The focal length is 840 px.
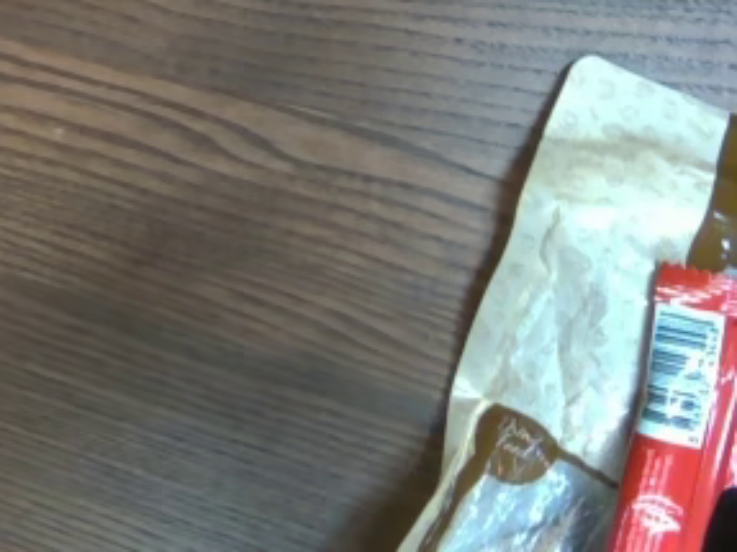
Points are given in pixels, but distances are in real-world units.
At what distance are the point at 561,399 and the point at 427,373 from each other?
40mm

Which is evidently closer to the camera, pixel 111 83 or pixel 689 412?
pixel 689 412

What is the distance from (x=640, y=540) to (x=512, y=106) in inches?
4.67

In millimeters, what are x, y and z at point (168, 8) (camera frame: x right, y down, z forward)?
(-60, -80, 243)

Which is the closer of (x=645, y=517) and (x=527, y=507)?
(x=645, y=517)

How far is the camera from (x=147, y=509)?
261 millimetres

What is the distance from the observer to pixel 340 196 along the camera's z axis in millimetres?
248

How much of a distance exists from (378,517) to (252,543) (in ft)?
0.13

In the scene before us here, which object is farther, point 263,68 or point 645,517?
point 263,68

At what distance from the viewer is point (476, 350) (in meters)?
0.24

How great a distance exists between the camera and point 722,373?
0.712ft

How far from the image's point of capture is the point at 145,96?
0.25 m

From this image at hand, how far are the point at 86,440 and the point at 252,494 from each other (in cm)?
5.6

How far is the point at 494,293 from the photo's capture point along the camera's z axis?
24.1 centimetres

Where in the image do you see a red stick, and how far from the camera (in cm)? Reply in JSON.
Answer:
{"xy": [681, 468], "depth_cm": 21.6}

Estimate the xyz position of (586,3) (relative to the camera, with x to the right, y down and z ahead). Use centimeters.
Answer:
(6.0, -7.6, 24.0)

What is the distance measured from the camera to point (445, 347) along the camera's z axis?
252mm

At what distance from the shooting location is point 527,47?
24.2 centimetres
